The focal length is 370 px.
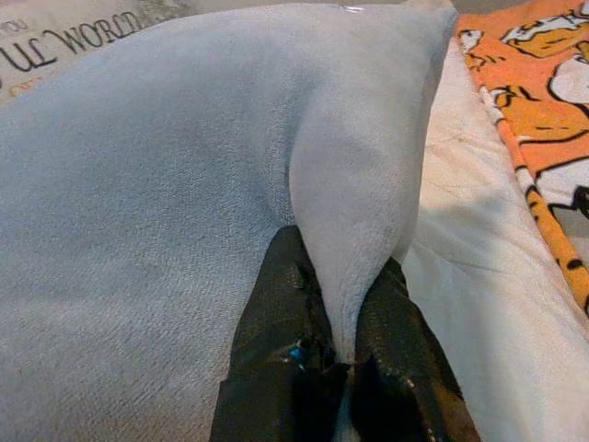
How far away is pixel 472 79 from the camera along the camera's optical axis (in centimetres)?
61.3

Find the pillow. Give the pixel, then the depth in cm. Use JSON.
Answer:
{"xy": [167, 166], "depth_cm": 10.9}

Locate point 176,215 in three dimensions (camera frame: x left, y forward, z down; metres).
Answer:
(0.033, 0.104, -0.001)

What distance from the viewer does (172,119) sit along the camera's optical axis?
11.5cm

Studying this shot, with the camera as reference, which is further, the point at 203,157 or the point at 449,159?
the point at 449,159

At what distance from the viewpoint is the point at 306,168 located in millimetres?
95

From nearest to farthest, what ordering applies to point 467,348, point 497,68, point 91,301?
point 91,301
point 467,348
point 497,68

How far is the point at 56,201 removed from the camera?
0.346ft

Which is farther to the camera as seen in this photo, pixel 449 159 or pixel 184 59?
pixel 449 159

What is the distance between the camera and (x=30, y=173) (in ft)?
0.366

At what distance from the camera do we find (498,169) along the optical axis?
1.290 ft

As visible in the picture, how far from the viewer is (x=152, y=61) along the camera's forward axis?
132mm

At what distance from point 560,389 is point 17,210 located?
0.267 meters

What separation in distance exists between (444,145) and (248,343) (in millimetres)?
466

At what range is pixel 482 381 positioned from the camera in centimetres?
22.8

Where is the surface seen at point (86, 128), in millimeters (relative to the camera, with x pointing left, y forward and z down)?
(65, 117, -28)

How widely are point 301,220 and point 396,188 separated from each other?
0.91 inches

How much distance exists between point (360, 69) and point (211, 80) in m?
0.047
